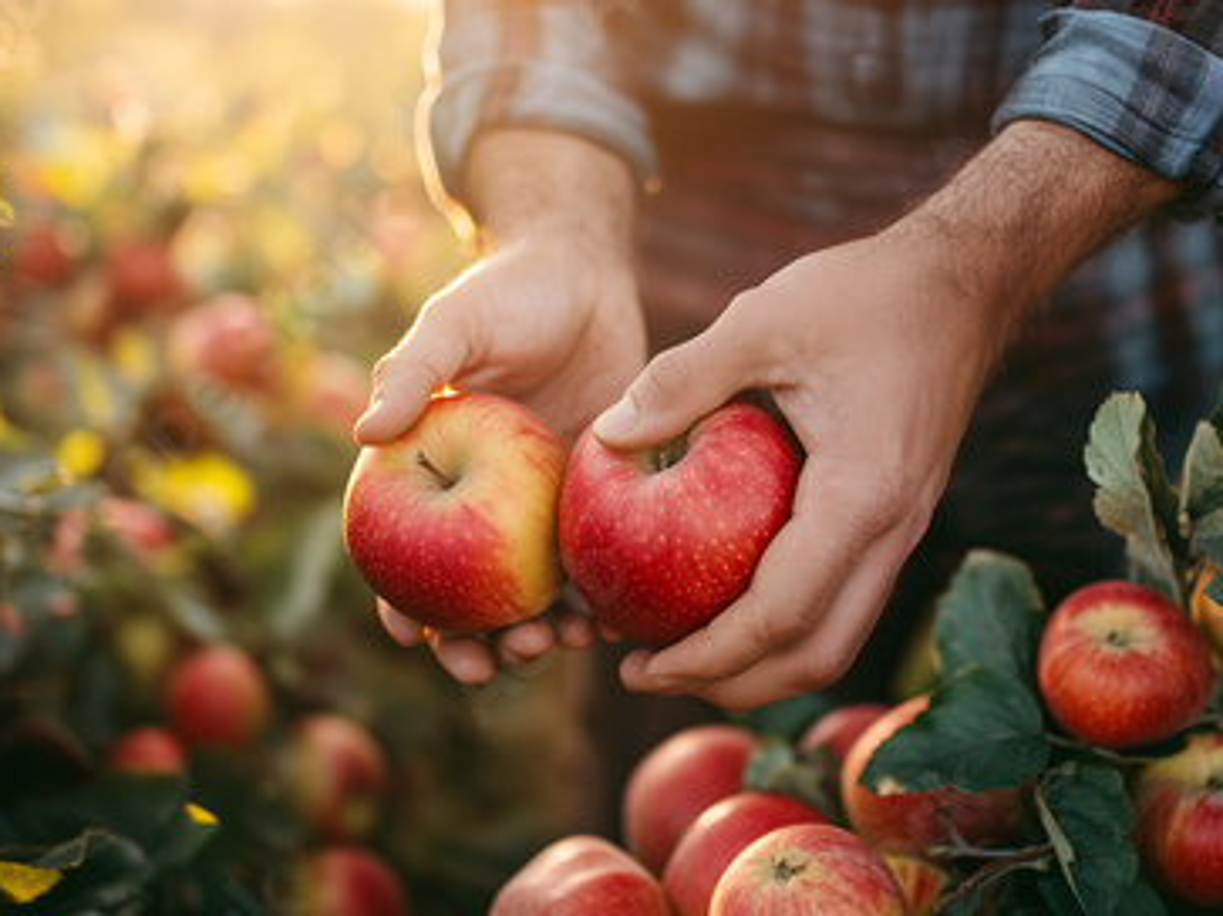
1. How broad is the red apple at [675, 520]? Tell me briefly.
The red apple at [675, 520] has a width of 8.0 cm.
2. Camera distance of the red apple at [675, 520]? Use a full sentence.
The scene depth at the red apple at [675, 520] is 42.8 cm.
